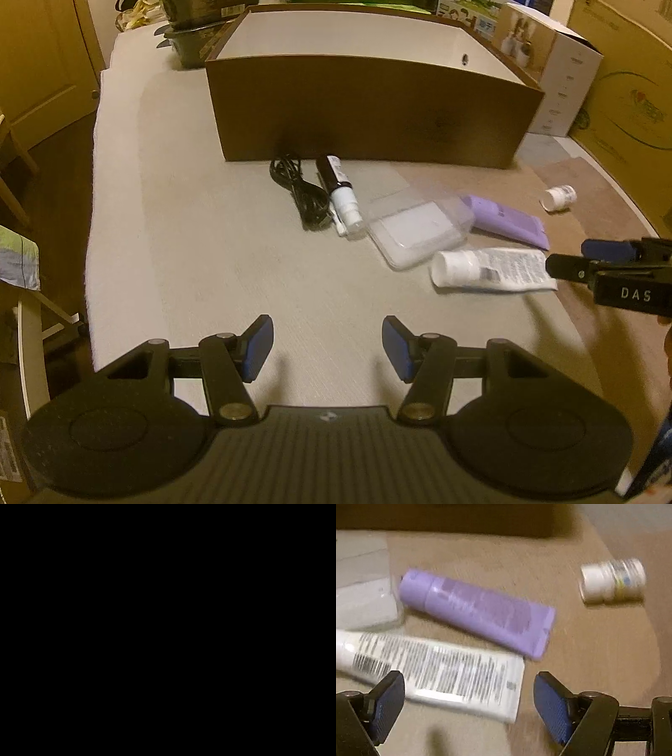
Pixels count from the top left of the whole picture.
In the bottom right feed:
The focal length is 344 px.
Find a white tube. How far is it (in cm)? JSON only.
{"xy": [422, 670], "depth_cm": 21.4}
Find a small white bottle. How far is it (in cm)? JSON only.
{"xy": [612, 581], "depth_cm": 22.8}
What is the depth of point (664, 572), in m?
0.26
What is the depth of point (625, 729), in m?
0.08
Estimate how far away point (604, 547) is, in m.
0.28
